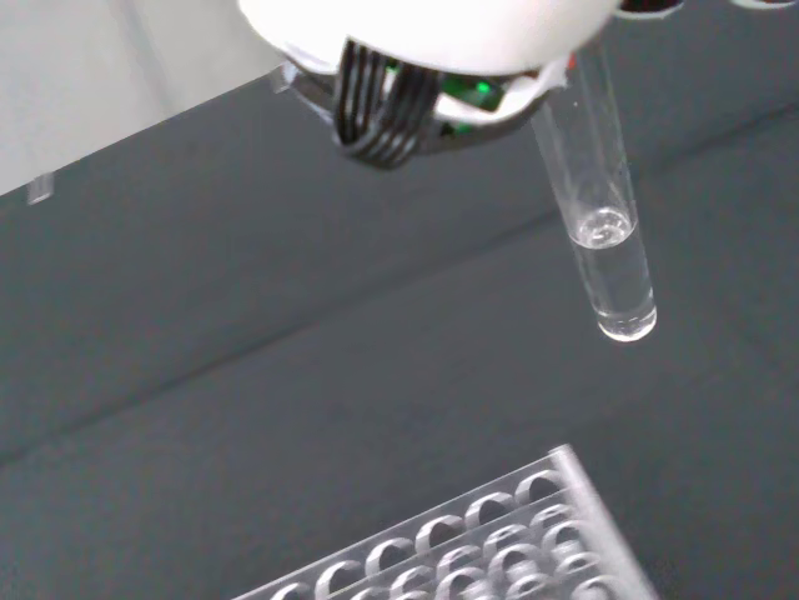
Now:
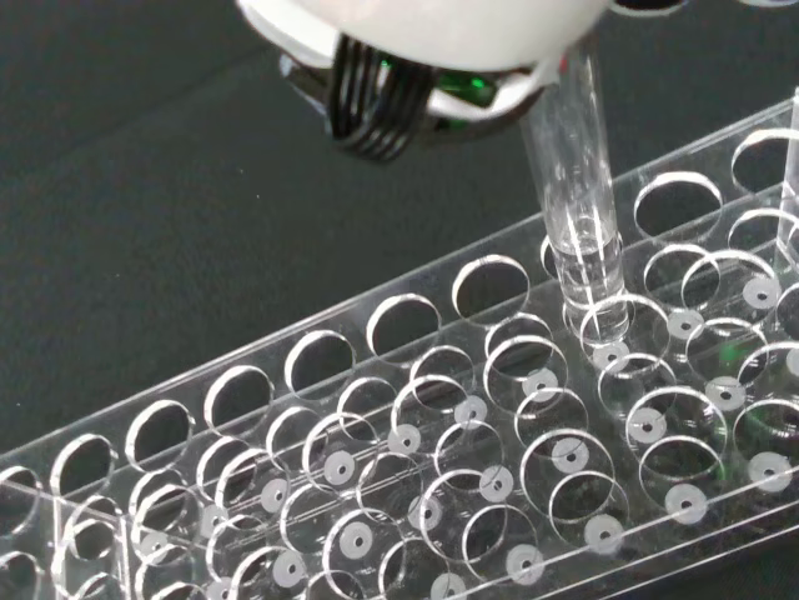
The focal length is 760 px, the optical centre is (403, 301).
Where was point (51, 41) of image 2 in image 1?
[88, 326]
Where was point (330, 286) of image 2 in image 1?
[292, 534]
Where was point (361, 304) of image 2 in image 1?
[313, 568]
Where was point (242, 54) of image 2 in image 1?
[235, 350]
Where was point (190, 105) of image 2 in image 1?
[195, 387]
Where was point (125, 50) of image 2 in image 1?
[146, 339]
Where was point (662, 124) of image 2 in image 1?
[511, 427]
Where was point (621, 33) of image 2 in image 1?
[488, 359]
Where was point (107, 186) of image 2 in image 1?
[130, 448]
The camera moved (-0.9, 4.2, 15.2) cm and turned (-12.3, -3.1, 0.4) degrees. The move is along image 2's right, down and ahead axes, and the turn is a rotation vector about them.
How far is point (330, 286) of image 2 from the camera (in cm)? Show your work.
Same point in image 1: (292, 534)
Lens distortion: small
Corrected for the turn = (292, 534) rotated by (12.3, 3.1, -0.4) degrees = (338, 364)
Shift in y = 364 - 286 = 78 px
Pixels from centre = 364 - 301 = 63 px
Depth = (focal length * move down - pixels from centre * move ahead) / shift = (760 * 4.2 - 63 * 15.2) / 78 = (3192 - 957.6) / 78 = 2234.4 / 78 = 28.6 cm
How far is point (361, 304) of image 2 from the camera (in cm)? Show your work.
Same point in image 1: (313, 568)
Lens distortion: small
Corrected for the turn = (313, 568) rotated by (12.3, 3.1, -0.4) degrees = (359, 395)
Shift in y = 395 - 304 = 91 px
Pixels from centre = 395 - 301 = 94 px
Depth = (focal length * move down - pixels from centre * move ahead) / shift = (760 * 4.2 - 94 * 15.2) / 91 = (3192 - 1428.8) / 91 = 1763.2 / 91 = 19.4 cm
